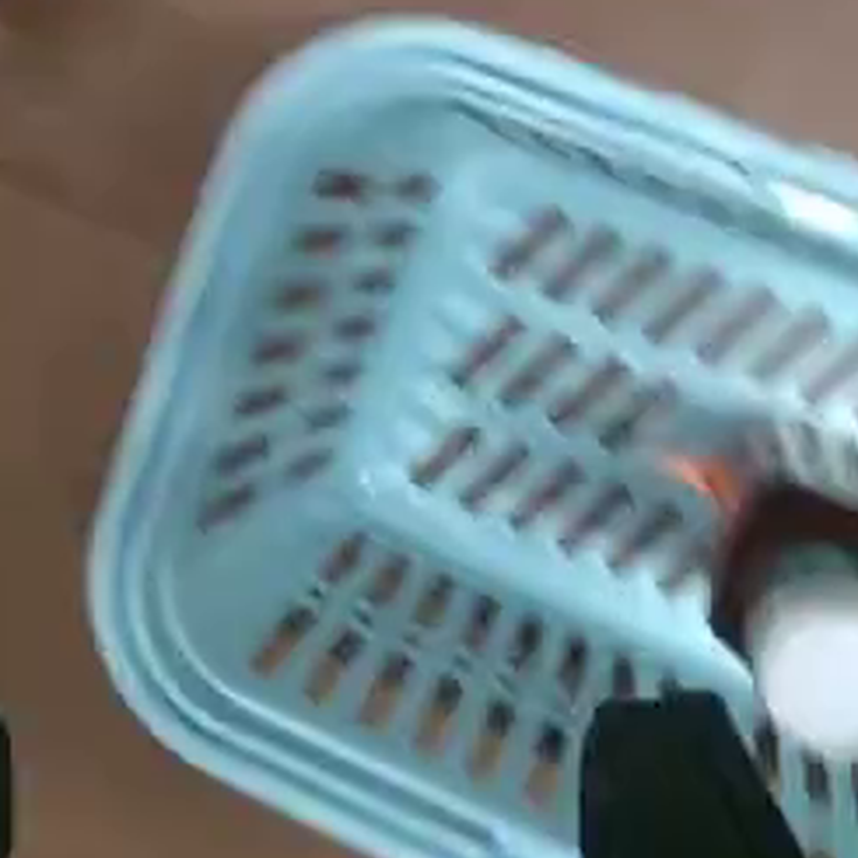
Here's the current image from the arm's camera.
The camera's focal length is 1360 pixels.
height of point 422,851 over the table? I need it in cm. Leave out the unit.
18.3
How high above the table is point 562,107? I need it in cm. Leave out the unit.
17.4
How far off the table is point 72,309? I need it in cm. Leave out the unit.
0.0
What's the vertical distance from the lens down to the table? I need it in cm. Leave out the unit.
54.5
